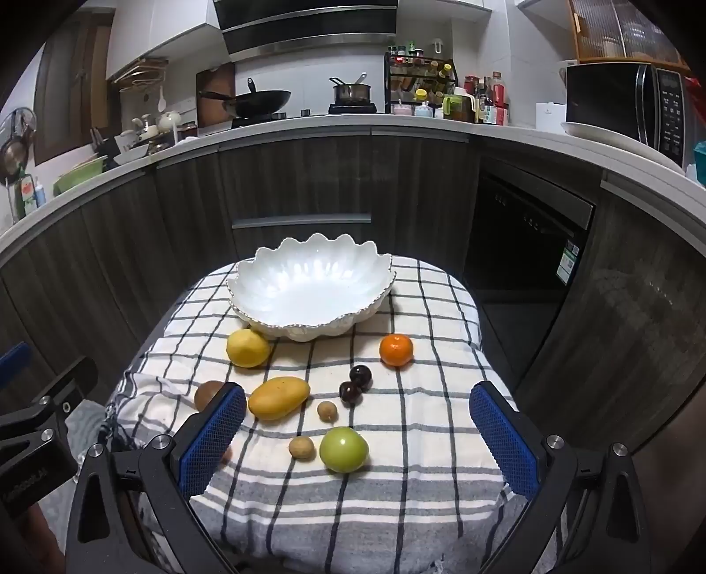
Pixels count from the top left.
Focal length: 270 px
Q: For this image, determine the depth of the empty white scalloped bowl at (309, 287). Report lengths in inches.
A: 20.4in
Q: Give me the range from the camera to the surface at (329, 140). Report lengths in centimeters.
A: 83.4cm
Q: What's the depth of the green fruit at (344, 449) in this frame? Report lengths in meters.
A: 0.227m
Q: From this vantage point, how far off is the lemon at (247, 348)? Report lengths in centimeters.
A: 33.8cm
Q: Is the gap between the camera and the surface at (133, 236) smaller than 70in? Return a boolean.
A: true
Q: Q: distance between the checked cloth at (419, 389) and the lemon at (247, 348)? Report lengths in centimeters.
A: 23.1cm
